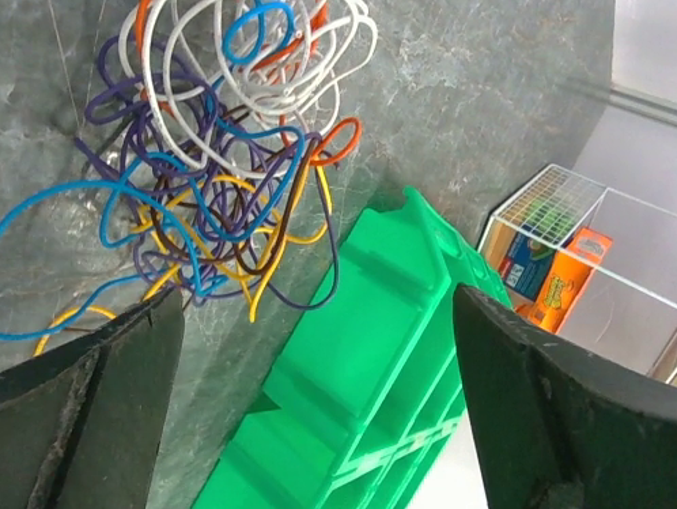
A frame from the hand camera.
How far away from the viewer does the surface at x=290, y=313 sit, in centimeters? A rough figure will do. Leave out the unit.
36
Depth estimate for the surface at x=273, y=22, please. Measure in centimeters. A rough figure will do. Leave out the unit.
21
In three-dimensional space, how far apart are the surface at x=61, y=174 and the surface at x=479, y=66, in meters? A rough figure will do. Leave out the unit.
0.32
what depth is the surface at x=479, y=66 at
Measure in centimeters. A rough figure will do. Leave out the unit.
40
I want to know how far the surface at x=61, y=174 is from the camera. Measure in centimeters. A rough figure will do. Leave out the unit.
18
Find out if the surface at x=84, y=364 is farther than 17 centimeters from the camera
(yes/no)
no
